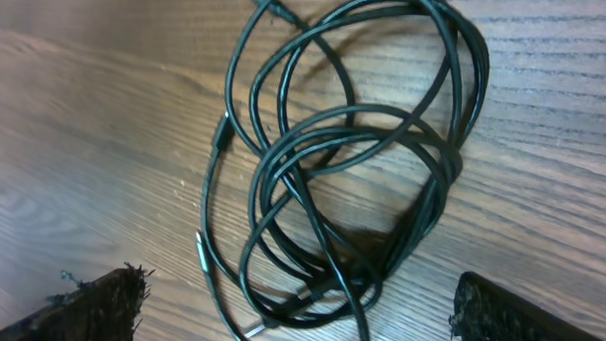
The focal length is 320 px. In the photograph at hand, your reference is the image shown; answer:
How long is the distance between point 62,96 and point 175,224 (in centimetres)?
16.8

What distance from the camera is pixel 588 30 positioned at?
0.482 ft

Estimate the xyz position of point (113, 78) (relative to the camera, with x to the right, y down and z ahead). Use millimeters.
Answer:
(-158, -77, 265)

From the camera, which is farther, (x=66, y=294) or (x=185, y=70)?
(x=66, y=294)

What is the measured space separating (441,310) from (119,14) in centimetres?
31.5

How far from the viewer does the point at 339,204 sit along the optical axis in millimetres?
201

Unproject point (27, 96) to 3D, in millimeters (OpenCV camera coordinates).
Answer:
(-272, -73, 312)

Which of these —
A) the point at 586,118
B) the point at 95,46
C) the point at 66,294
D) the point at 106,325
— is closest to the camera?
the point at 106,325

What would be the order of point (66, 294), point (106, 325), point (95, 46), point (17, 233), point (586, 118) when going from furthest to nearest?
point (17, 233) → point (66, 294) → point (95, 46) → point (586, 118) → point (106, 325)

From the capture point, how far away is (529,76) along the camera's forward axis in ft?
0.52

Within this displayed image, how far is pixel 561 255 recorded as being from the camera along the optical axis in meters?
0.16

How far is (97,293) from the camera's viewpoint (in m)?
0.07

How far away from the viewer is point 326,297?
0.21 m

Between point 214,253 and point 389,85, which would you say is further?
point 214,253

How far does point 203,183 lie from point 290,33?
0.404 ft

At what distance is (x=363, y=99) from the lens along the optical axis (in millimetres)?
189

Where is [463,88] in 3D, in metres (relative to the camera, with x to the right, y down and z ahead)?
(0.084, -0.043, 0.168)

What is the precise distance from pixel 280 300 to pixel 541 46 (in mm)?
212

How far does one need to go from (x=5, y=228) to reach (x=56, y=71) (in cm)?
19.6

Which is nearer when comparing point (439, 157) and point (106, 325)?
point (106, 325)

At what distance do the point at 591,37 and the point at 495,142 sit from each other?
0.06 m

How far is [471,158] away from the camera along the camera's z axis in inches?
6.71

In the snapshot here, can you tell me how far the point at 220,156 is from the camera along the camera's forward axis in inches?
9.10
